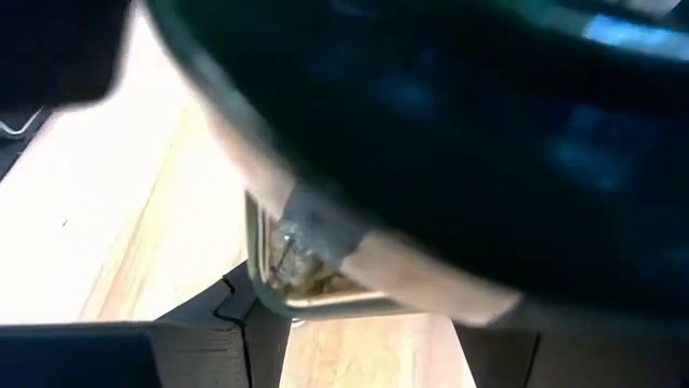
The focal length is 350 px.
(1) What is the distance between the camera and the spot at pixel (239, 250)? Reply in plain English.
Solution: The camera sees the spot at pixel (239, 250) at a depth of 194 millimetres.
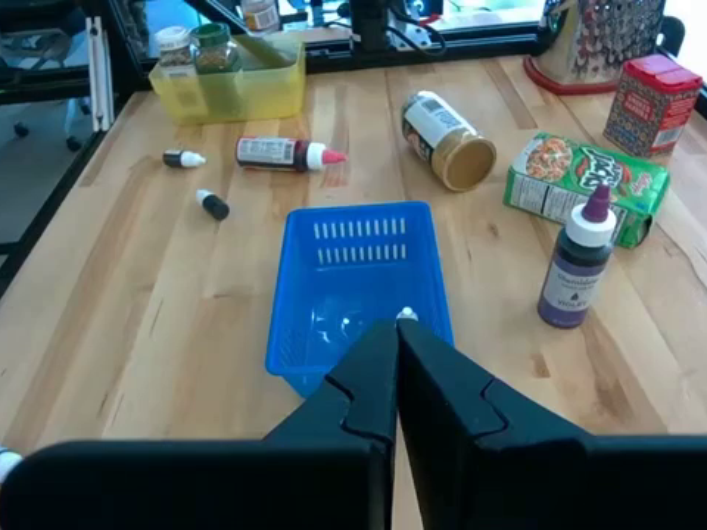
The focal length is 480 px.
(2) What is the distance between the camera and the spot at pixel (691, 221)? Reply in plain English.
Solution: The camera sees the spot at pixel (691, 221) at a depth of 419 millimetres.
